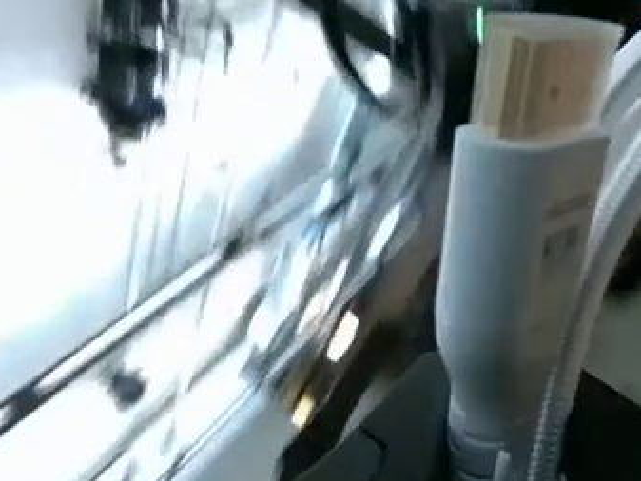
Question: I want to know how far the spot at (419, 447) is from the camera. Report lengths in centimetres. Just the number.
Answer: 6.7

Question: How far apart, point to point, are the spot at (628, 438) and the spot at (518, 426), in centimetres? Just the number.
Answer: 1.3

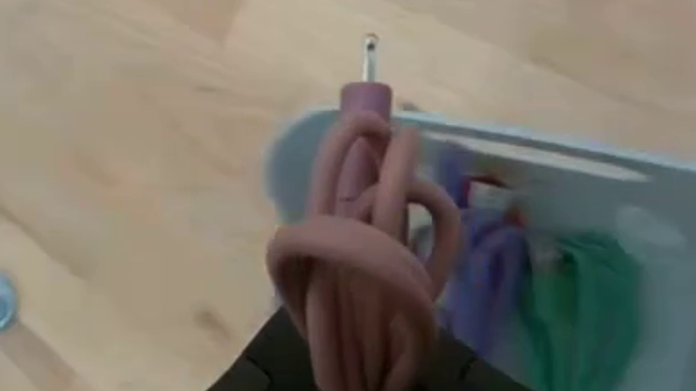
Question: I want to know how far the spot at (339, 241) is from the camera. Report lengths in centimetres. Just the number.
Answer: 7.2

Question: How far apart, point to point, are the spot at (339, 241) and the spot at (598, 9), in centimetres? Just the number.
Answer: 18.2

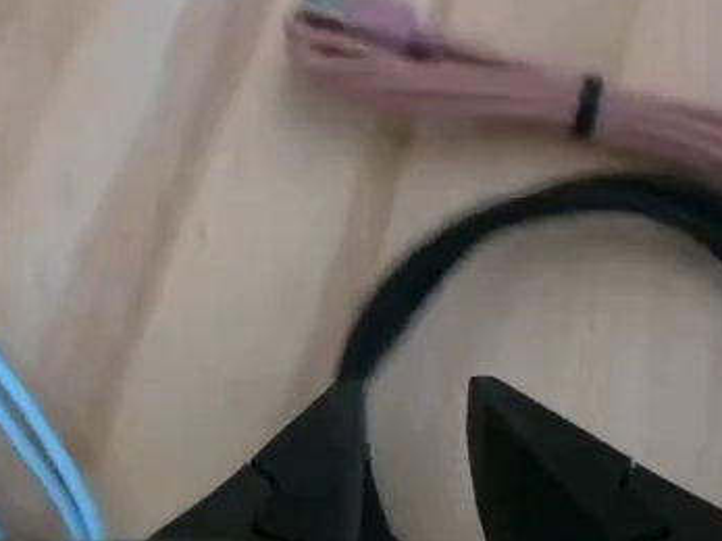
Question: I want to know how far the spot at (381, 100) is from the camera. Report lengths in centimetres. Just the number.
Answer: 15.8

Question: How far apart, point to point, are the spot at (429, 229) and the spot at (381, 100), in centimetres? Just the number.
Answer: 3.2

